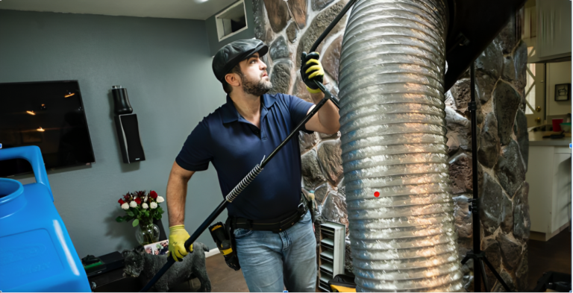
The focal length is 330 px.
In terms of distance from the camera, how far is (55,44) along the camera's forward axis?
2.60 metres

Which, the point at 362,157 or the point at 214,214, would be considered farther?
the point at 214,214

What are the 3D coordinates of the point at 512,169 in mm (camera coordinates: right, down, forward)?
(1253, 128, 1800)

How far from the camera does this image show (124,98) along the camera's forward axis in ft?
9.18

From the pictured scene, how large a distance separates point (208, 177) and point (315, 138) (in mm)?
1514

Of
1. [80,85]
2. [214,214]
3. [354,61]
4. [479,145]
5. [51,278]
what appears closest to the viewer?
[51,278]

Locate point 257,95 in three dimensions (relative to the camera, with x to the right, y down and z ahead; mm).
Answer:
(-129, -223, 1429)

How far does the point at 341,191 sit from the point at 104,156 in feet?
6.79

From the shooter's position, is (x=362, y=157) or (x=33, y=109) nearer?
(x=362, y=157)

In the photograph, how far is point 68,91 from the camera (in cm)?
261

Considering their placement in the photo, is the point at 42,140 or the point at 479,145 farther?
the point at 42,140

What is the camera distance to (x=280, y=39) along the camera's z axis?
2428 millimetres

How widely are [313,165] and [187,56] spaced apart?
178 centimetres

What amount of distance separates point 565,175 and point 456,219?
0.55 meters

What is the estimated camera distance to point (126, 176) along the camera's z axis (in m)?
2.93

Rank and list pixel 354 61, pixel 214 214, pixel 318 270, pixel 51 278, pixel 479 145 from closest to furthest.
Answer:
pixel 51 278 < pixel 354 61 < pixel 214 214 < pixel 479 145 < pixel 318 270

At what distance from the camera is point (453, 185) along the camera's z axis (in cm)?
162

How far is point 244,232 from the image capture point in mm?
1406

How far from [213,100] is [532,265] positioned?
2.85 m

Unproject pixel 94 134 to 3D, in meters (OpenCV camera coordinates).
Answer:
(-1.64, -0.10, 2.78)

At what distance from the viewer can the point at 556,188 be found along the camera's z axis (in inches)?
67.1

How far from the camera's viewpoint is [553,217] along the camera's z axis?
178cm

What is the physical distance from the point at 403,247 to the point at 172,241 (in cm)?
111
